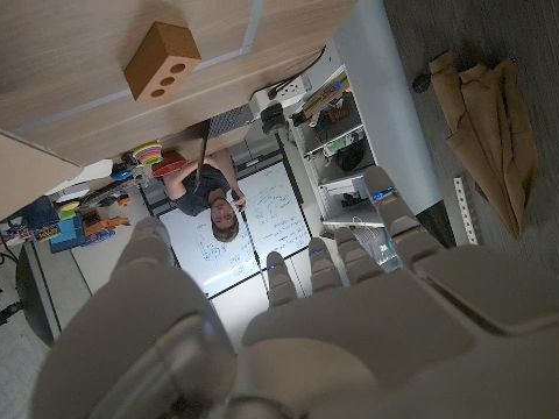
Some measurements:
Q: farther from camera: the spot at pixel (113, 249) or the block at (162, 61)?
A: the spot at pixel (113, 249)
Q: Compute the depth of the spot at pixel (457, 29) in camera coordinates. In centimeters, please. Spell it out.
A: one hundred thirty-three centimetres
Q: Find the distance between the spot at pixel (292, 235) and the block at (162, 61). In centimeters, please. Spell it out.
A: two hundred nine centimetres
